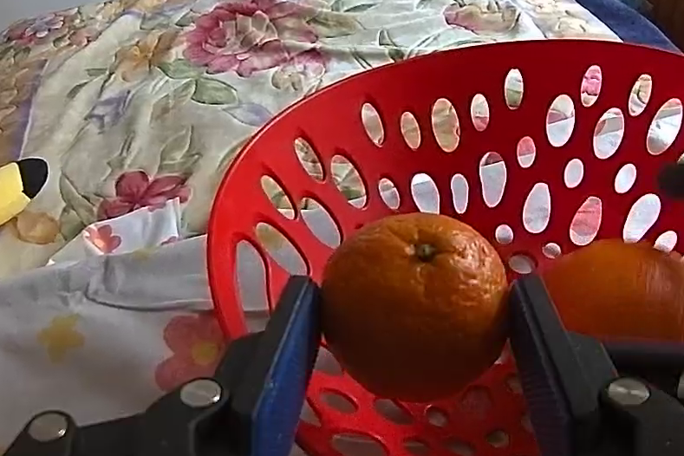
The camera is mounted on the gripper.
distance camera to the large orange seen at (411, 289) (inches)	4.2
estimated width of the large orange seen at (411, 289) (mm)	40
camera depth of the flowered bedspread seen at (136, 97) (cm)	81.7
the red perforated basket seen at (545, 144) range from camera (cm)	27.7
